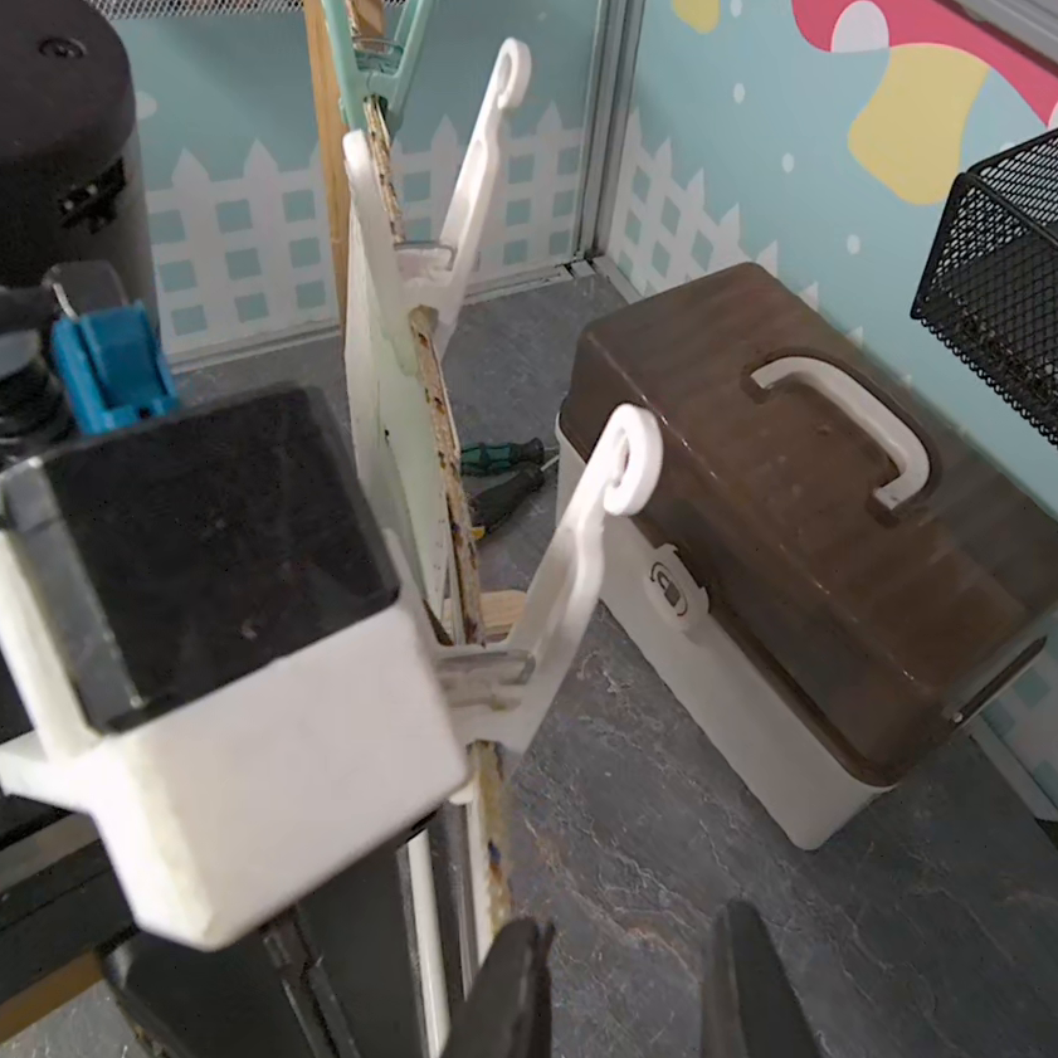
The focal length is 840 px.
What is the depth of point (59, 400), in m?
0.108
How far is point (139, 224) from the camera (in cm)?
15.3
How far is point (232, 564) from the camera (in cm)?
8.6
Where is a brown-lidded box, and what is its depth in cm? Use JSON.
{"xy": [879, 604], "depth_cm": 45.6}
